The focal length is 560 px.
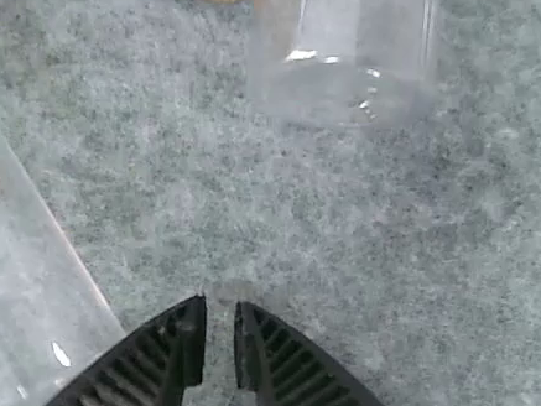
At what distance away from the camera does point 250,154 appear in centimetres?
14.0

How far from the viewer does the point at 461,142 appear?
14.6cm

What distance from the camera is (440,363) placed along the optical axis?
0.138 meters

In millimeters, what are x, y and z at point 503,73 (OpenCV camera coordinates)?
(61, -34, 150)

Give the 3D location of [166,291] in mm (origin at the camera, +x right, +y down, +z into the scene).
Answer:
(-25, 22, 135)

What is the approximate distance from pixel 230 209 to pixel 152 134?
27 mm

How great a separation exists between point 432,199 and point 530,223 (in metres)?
0.026

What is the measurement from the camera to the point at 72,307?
0.433ft

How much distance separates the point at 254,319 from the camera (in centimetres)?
11.8

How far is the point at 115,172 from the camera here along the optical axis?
0.450 feet

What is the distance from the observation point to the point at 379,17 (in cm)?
14.8

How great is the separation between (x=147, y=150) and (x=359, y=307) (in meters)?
0.065

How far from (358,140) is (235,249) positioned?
0.042 meters

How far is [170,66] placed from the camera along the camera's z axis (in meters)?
0.142

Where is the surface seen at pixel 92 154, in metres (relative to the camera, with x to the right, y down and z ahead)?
(-0.044, -0.012, 0.137)

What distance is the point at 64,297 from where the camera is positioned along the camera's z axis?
0.132 meters

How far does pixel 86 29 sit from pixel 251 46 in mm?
41

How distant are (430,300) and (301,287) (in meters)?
0.033
